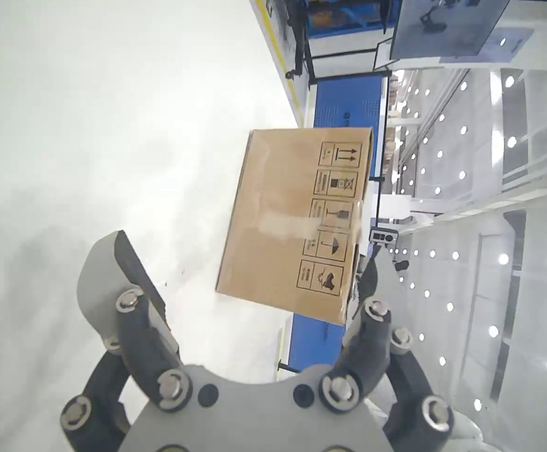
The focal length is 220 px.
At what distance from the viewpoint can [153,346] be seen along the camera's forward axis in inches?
2.58

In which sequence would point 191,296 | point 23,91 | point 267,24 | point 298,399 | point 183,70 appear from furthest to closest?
point 267,24, point 191,296, point 183,70, point 23,91, point 298,399

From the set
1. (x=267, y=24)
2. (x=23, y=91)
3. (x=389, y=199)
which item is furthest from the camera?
(x=389, y=199)

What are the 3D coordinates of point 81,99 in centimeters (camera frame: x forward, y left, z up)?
(11.4, 10.5, 7.0)

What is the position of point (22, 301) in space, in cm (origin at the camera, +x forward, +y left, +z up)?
(9.5, 12.6, -3.7)

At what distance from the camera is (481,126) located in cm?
397.7

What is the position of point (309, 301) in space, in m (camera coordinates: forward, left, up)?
(0.250, -0.040, -0.085)

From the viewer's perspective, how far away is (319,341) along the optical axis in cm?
310.0

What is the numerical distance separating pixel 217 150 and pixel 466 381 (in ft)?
19.263

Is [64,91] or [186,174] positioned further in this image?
[186,174]

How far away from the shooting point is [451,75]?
13.955 ft

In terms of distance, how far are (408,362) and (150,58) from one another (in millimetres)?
227

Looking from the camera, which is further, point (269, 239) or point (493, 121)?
point (493, 121)

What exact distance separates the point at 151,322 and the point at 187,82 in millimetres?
202

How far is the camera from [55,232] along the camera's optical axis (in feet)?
0.357

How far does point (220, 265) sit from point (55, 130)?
0.215 m

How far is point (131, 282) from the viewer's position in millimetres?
81

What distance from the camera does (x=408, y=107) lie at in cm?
500.7

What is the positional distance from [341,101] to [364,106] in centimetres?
32.4

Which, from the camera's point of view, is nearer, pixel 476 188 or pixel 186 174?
pixel 186 174

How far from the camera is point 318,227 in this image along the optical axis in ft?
0.876

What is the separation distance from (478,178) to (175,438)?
5.422m

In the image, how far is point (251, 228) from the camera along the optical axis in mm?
288
